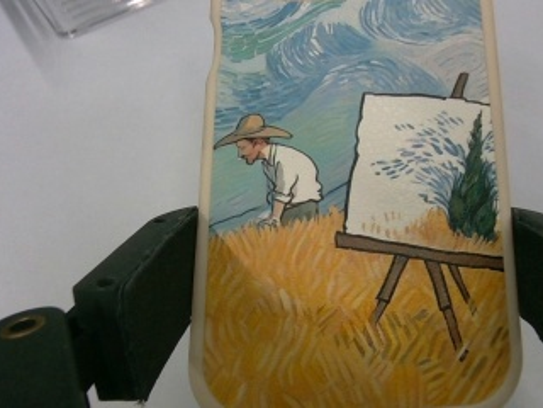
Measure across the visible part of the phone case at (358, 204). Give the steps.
Real size ≈ 6.9 cm
Edges: (201, 204), (509, 204)
Size in pixels = 509 − 201 = 308 px
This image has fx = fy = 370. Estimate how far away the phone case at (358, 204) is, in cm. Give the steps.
Depth = focal length × real size ÷ size in pixels = 370 × 6.9 ÷ 308 = 8.3 cm
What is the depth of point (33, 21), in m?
0.236
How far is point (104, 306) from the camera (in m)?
0.058
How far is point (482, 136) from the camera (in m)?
0.082
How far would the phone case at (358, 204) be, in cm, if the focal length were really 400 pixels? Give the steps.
Depth = focal length × real size ÷ size in pixels = 400 × 6.9 ÷ 308 = 9.0 cm
